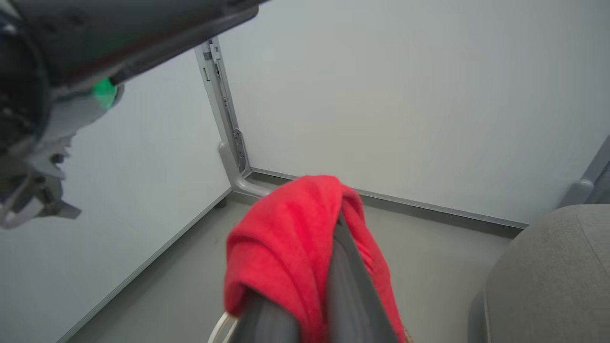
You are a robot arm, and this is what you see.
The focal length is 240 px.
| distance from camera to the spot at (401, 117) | 23.1 in |
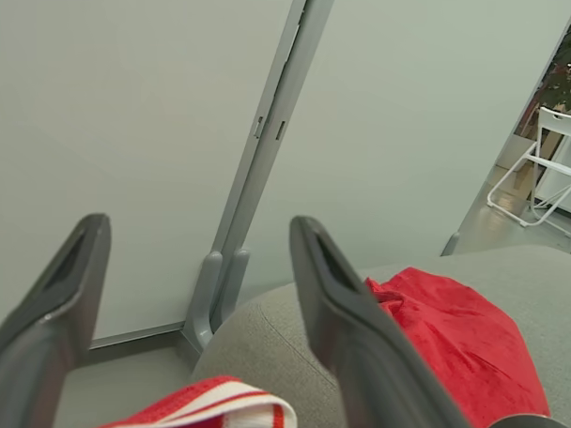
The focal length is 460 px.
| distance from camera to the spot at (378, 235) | 48.9 in |
